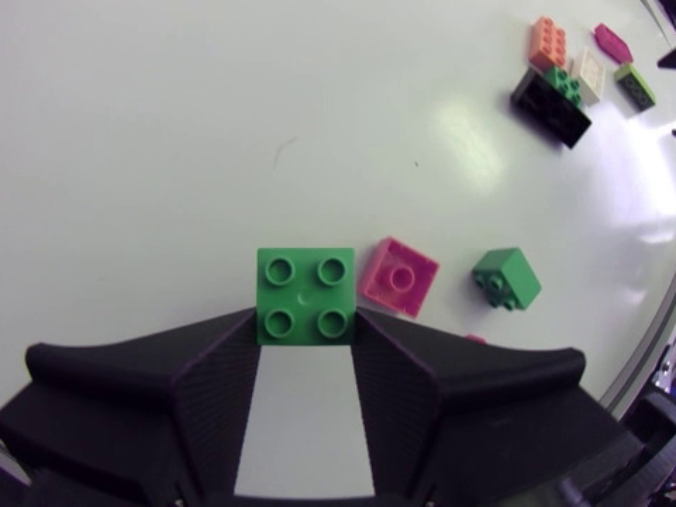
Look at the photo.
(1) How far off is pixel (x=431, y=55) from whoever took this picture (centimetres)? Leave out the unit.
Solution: 19.1
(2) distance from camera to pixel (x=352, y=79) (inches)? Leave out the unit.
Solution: 7.2
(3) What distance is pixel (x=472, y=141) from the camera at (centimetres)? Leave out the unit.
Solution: 19.2
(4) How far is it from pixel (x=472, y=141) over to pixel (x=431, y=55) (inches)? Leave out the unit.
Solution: 2.7
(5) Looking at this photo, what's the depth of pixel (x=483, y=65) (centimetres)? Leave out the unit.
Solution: 19.8
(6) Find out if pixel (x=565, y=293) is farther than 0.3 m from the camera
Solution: no
